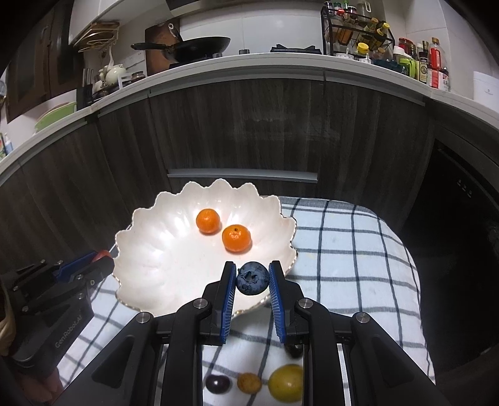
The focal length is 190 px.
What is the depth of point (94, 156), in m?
0.66
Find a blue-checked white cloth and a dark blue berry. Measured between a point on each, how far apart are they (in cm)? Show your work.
Blue-checked white cloth: at (352, 265), depth ~ 27.3 cm
Dark blue berry: at (252, 281), depth ~ 10.6 cm
Offset across the image ~ 16.9 cm
Depth offset = 27.3 - 10.6 = 16.7 cm
Straight-line distance = sqrt(offset across the image**2 + depth offset**2) = sqrt(16.9**2 + 16.7**2) = 23.8 cm
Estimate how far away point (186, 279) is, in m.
0.27
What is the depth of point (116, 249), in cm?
32.0
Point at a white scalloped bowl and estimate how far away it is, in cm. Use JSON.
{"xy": [165, 264], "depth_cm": 29.6}
